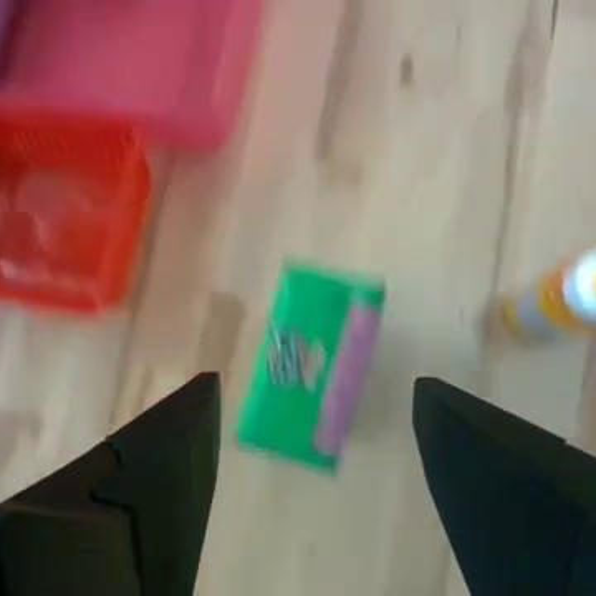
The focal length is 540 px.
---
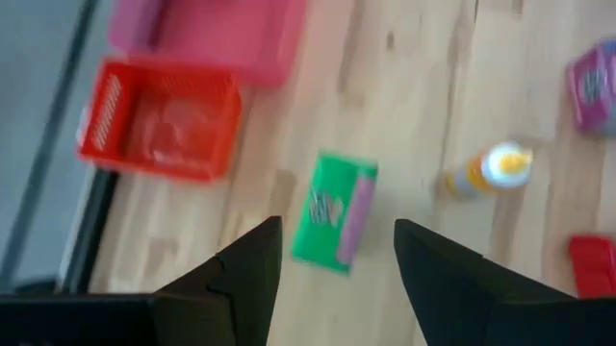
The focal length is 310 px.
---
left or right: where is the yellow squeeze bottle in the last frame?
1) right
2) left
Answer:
1
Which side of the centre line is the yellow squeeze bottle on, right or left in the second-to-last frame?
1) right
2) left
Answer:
1
